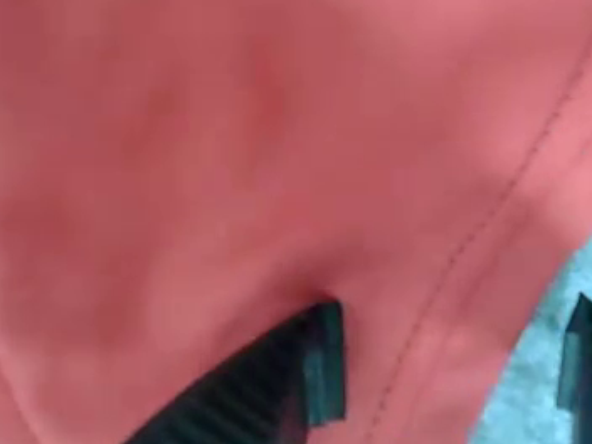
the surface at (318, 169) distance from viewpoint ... 119 mm
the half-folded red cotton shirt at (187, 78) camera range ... 117 mm
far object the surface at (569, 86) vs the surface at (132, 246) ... The surface at (132, 246)
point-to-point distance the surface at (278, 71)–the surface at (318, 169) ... 16 mm
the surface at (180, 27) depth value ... 114 mm
